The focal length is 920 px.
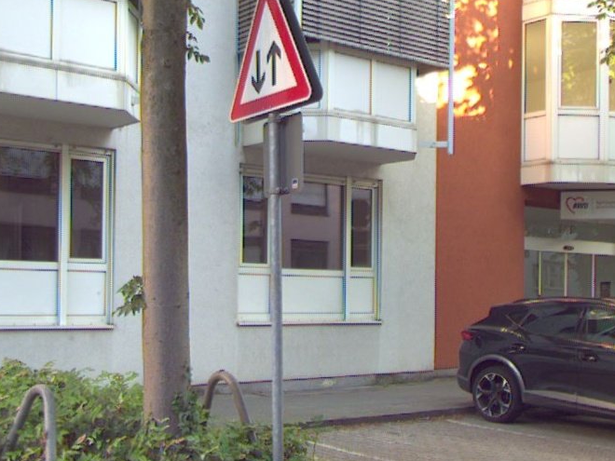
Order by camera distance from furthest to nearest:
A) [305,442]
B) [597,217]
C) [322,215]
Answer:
[597,217]
[322,215]
[305,442]

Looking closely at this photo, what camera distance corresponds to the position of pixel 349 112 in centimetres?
1242

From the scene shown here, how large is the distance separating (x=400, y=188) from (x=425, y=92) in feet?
5.33

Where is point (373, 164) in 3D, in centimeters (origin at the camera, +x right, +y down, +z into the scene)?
(99, -96, 1433)

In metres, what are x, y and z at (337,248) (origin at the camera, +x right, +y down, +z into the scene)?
(0.44, 0.26, 13.87)

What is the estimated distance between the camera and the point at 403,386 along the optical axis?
13.0 meters

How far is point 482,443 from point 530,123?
8881 millimetres

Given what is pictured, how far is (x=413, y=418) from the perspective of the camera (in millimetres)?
10822

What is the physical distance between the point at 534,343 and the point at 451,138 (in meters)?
5.83

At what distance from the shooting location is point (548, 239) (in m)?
18.6

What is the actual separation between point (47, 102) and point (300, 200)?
294 inches

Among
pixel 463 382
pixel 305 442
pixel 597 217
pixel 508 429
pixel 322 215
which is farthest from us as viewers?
pixel 597 217

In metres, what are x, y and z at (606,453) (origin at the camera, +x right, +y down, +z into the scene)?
(2.86, 2.07, 8.99)

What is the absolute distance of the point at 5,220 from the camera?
1369cm

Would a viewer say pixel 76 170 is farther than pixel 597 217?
No

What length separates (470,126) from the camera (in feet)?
53.6

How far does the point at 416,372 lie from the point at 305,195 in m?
3.87

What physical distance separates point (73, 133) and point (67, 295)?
1897 millimetres

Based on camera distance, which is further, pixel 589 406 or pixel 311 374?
pixel 311 374

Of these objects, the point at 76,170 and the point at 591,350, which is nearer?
the point at 591,350

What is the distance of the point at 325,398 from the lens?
11.5 metres

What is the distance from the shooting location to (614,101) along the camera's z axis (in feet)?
67.8

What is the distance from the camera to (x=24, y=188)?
45.4 feet
